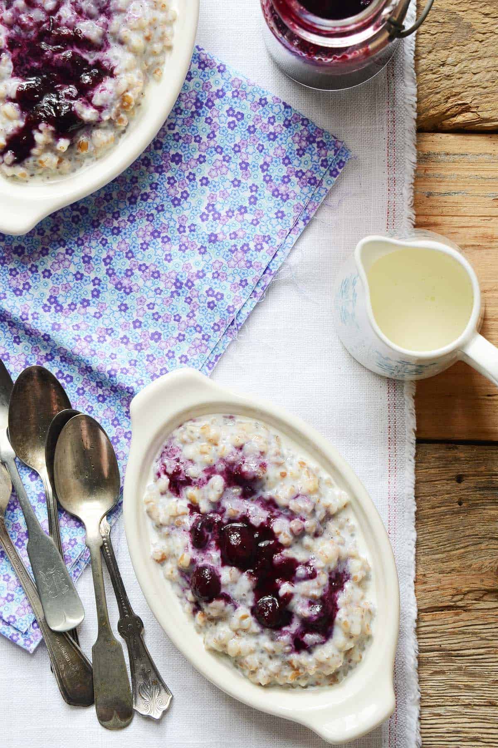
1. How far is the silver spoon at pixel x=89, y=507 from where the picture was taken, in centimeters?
49.7 cm
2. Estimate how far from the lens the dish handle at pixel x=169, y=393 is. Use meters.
0.466 m
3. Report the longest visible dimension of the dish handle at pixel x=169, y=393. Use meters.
0.038 m
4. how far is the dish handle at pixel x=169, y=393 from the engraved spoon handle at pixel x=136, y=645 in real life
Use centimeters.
12.7 cm
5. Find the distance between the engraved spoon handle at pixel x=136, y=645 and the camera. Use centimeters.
49.7 cm
